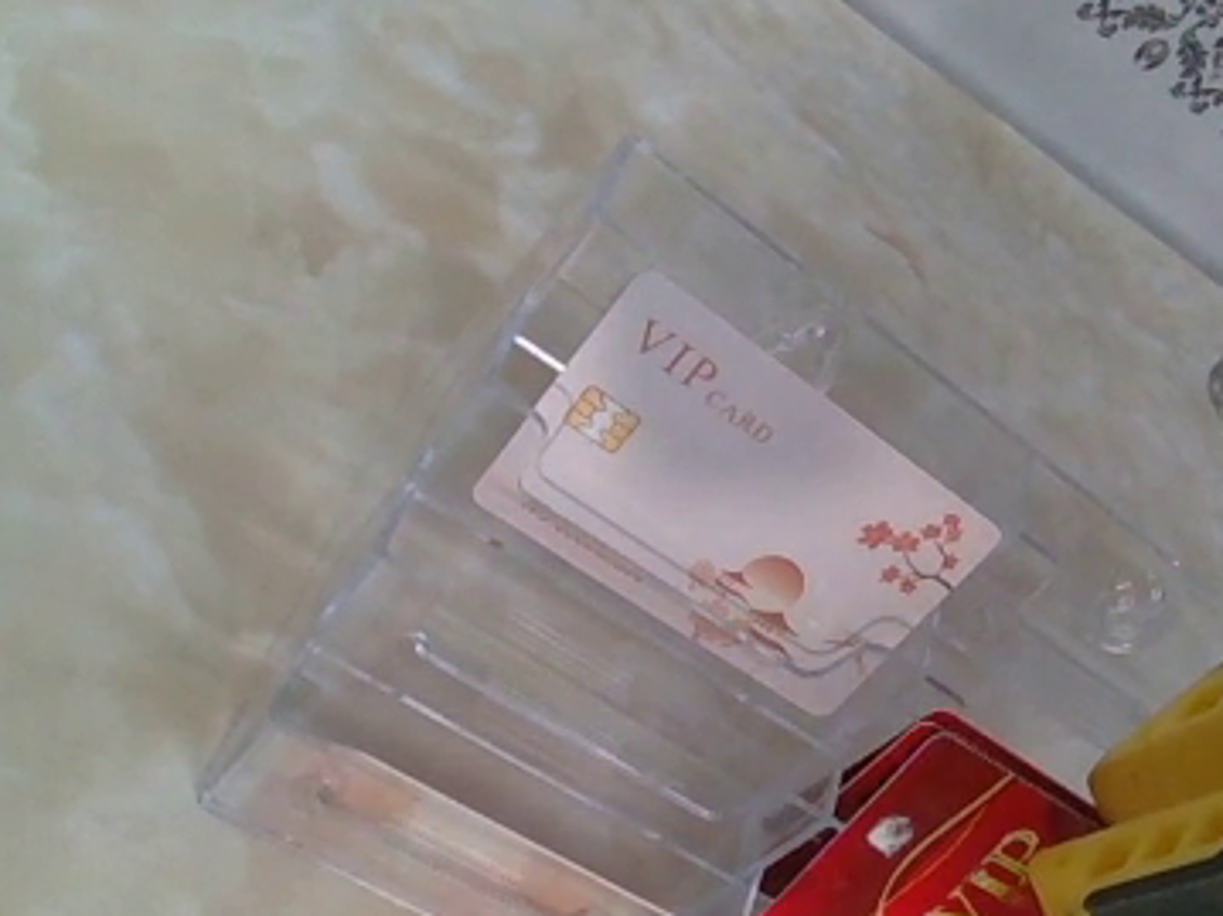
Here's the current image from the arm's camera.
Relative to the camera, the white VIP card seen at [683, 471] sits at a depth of 243 millimetres.
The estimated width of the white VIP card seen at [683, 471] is 54 millimetres.
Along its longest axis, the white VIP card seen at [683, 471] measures 85 millimetres.
